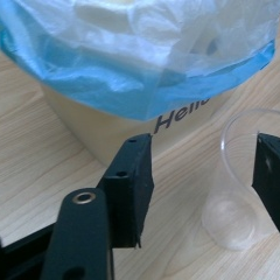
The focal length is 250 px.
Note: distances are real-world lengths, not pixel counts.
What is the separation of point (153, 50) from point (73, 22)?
0.118 feet

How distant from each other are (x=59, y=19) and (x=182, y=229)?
0.162 meters

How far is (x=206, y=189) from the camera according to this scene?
0.218 m

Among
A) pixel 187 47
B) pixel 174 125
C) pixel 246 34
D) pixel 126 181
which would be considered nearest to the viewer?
pixel 126 181

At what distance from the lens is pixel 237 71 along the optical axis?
0.594ft

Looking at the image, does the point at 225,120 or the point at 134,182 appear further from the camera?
the point at 225,120

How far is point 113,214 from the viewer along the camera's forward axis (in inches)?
3.06

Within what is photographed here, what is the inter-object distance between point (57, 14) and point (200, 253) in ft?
0.574

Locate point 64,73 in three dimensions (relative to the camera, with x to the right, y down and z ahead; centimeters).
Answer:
(-3.3, -2.9, 11.9)

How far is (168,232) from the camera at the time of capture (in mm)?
195

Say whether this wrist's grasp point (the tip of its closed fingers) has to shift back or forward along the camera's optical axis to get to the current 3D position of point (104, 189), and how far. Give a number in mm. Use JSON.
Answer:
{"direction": "back", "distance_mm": 35}

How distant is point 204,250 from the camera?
186mm

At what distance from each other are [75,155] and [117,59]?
0.464 feet

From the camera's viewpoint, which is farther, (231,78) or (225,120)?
(225,120)

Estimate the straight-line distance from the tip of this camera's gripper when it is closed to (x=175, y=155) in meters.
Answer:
0.130

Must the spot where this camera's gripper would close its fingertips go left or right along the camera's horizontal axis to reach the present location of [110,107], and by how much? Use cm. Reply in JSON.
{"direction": "left", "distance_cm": 4.0}

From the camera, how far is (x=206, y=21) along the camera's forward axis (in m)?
0.131

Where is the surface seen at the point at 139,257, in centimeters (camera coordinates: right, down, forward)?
(0.0, 8.5, 18.4)

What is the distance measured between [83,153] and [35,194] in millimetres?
51

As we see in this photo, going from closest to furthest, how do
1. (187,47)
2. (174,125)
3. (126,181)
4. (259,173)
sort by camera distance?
1. (126,181)
2. (259,173)
3. (187,47)
4. (174,125)

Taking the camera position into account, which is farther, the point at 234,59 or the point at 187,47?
the point at 234,59

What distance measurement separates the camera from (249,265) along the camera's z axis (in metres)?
0.179

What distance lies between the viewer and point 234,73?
179mm

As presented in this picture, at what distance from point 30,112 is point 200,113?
0.167m

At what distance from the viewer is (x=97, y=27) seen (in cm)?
11.4

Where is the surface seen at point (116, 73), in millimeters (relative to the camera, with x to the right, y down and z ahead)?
(-10, -30, 118)

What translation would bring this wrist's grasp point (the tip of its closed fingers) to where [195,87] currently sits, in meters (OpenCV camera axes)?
(0.008, -0.041, 0.046)
